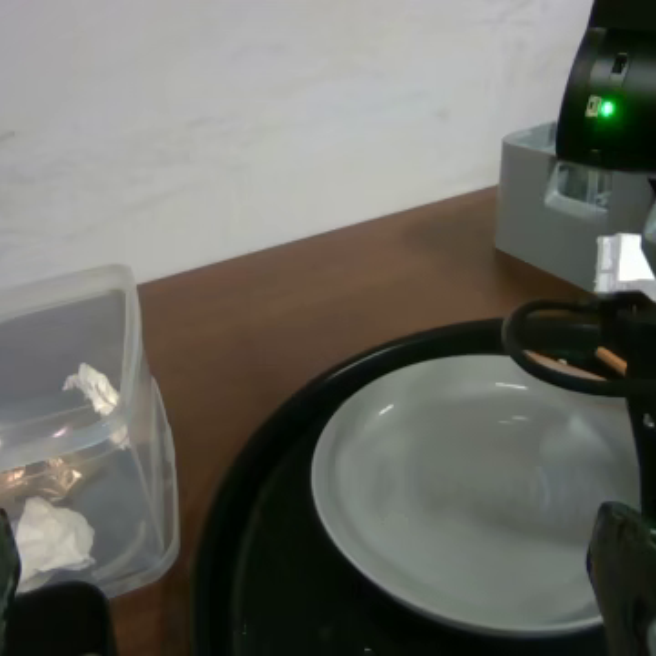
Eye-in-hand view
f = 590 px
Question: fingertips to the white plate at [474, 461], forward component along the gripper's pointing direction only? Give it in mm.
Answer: 198 millimetres

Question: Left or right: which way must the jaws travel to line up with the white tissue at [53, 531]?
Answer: left

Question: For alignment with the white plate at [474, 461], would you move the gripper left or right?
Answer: right

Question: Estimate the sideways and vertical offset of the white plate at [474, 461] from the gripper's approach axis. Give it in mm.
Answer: right by 95 millimetres; down by 143 millimetres

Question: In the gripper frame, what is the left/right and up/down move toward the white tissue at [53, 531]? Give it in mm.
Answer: left by 124 millimetres; down by 144 millimetres

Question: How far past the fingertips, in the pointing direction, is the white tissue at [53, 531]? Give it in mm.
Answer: 145 millimetres

